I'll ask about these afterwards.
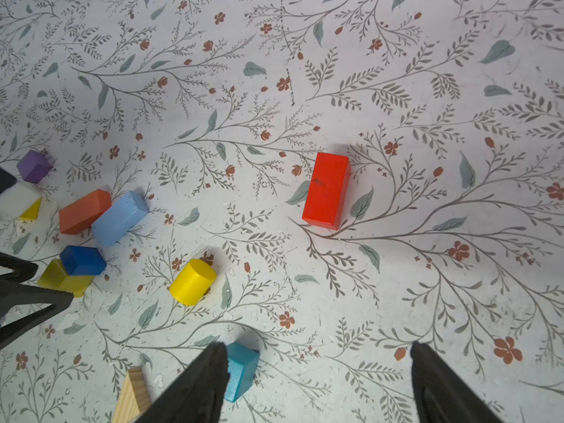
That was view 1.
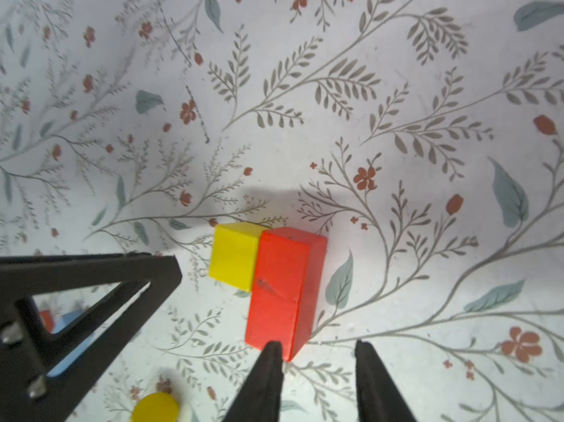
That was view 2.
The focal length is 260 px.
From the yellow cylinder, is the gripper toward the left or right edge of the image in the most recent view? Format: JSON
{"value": "right"}
